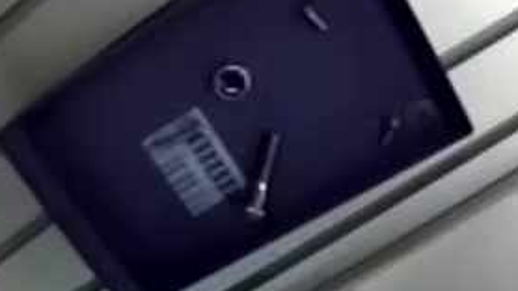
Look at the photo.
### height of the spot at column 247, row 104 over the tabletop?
0.0 cm

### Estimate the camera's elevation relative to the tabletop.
35.5 cm

